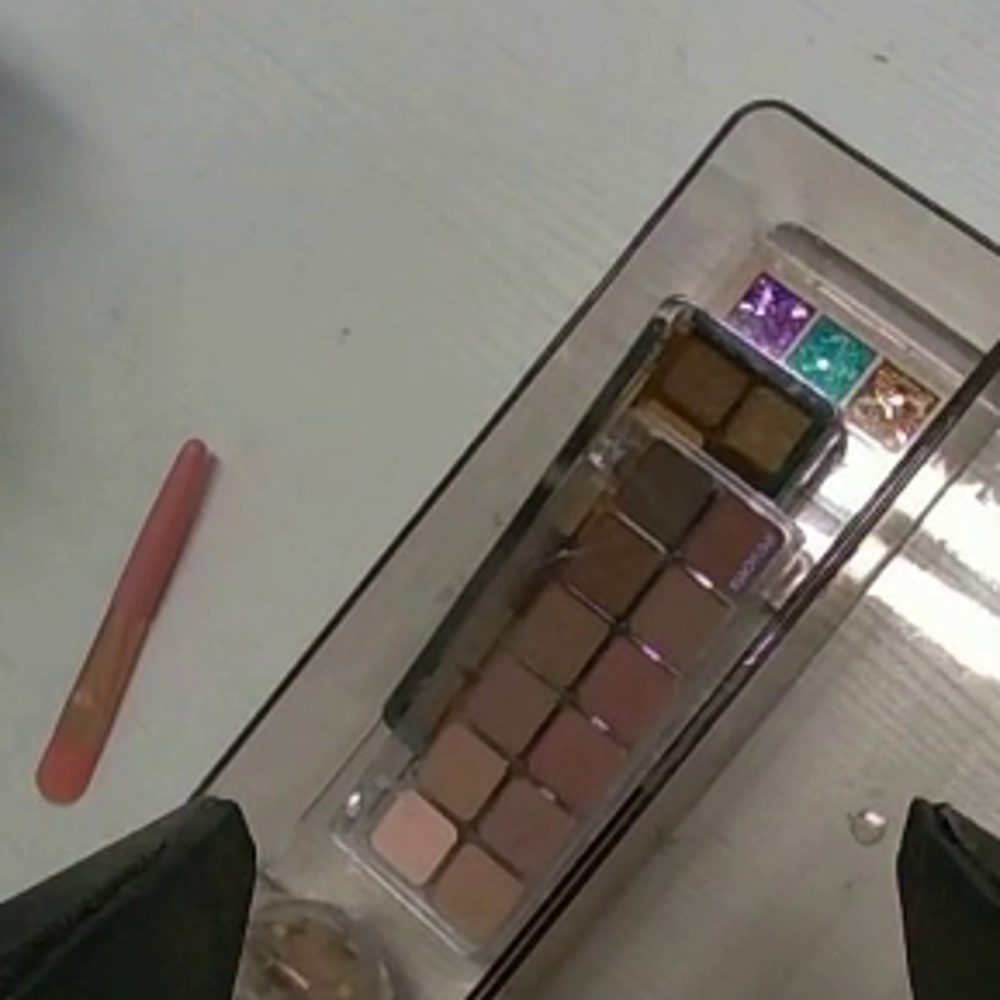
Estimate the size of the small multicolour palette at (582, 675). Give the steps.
Actual size ≈ 13.1 cm
Endpoints: (414, 898), (730, 482)
Size in the image = √((730 − 414)² + (898 − 482)²) = 522 px
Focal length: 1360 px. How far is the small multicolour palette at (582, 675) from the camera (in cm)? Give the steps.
Depth = focal length × actual size / size in the image = 1360 × 13.1 / 522 = 34.1 cm
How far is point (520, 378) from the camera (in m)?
0.360
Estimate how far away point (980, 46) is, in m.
0.344
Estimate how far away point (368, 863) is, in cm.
35.4
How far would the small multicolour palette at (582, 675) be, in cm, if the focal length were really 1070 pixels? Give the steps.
Depth = focal length × actual size / size in the image = 1070 × 13.1 / 522 = 26.9 cm
